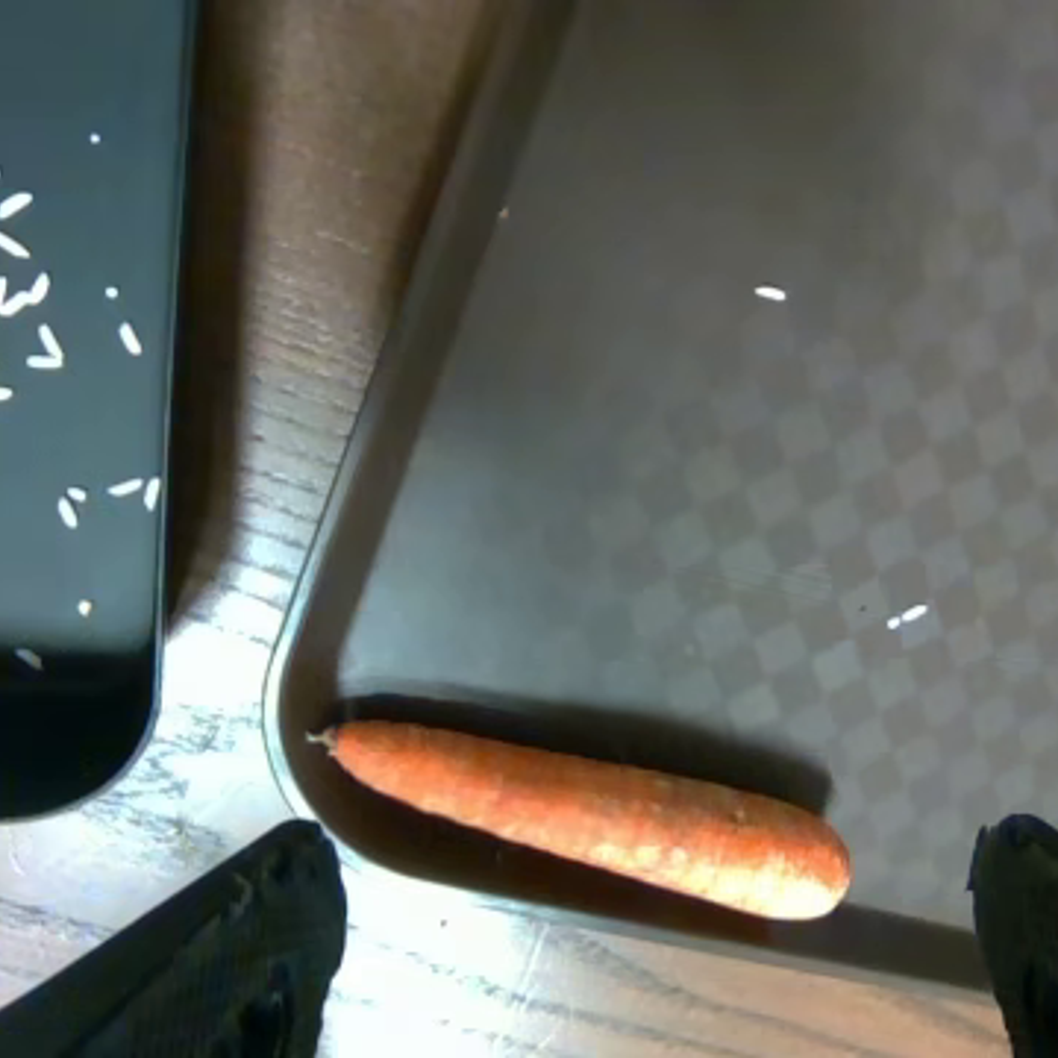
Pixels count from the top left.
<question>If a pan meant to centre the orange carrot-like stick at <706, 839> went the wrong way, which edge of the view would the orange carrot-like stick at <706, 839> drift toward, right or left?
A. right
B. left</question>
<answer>A.</answer>
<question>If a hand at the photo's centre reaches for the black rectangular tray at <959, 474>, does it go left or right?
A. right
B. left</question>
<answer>A.</answer>
